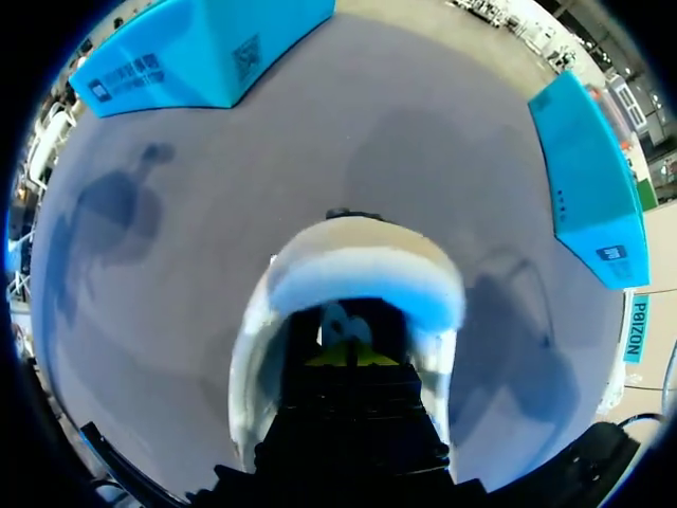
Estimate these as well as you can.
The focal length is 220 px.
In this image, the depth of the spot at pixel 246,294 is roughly 144 mm.
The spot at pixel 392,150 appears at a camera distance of 177 mm.
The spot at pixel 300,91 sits 171 mm from the camera.
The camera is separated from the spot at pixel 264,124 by 161 mm.
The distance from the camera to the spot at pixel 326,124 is 170 mm.
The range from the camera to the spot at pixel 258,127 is 160 mm.
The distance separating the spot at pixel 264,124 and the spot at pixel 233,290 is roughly 144 mm.
